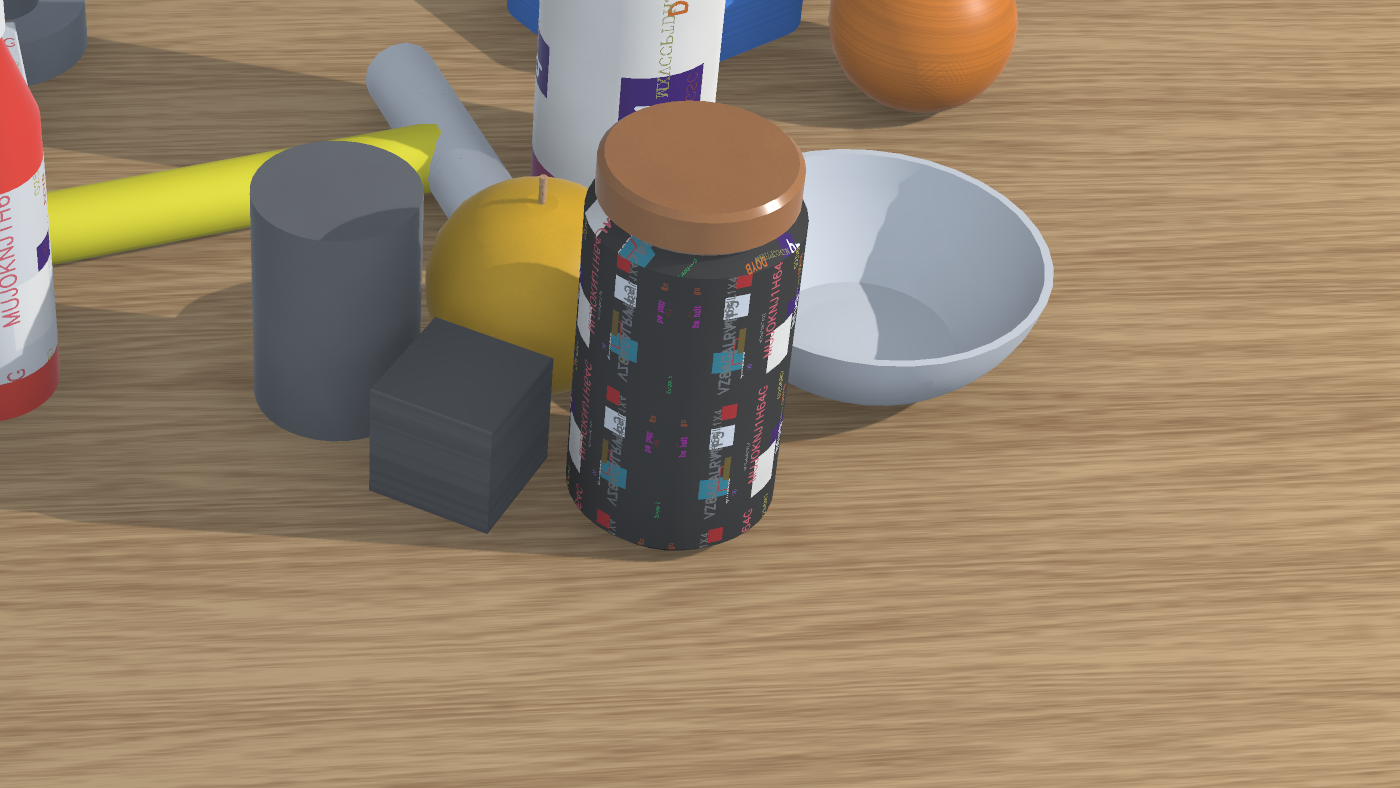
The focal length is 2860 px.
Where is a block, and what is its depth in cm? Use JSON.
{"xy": [460, 424], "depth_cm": 87.8}
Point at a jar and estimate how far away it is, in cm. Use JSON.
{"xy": [685, 323], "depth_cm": 83.8}
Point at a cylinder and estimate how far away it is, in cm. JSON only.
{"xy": [332, 282], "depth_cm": 88.9}
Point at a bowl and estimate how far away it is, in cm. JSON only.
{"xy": [909, 279], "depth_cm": 101.1}
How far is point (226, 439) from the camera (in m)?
0.927
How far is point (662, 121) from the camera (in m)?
0.852
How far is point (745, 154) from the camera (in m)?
0.843
